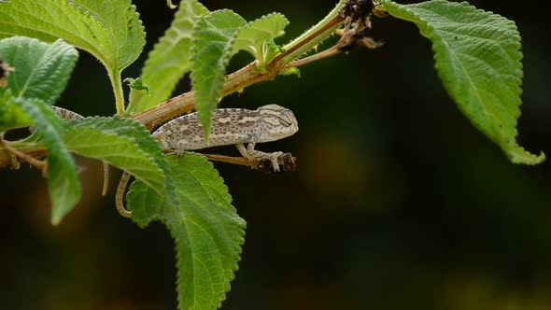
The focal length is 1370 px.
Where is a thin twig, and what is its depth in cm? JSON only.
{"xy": [316, 57], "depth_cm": 34.9}
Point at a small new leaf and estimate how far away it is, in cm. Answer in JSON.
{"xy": [261, 36], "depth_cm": 35.0}
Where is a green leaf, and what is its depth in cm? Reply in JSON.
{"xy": [212, 60], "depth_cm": 33.6}
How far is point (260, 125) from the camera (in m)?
0.52
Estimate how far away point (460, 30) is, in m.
0.36
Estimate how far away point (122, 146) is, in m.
0.33
